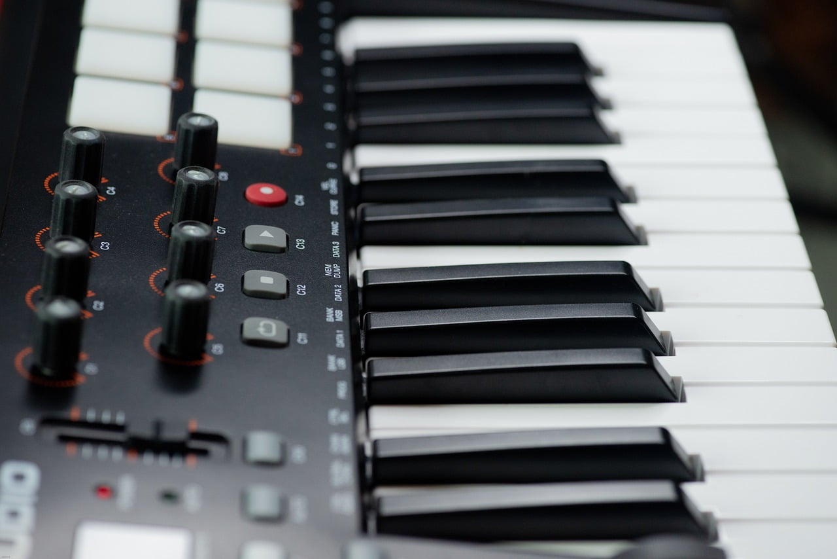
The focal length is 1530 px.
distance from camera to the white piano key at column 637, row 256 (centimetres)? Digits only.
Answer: 49.6
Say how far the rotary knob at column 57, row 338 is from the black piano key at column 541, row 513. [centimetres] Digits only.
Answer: 13.1
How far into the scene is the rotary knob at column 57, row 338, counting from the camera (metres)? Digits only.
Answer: 0.381
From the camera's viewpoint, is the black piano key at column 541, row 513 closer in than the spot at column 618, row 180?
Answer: Yes.
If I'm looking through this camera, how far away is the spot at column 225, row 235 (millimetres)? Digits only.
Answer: 452
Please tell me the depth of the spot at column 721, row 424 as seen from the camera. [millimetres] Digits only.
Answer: 434
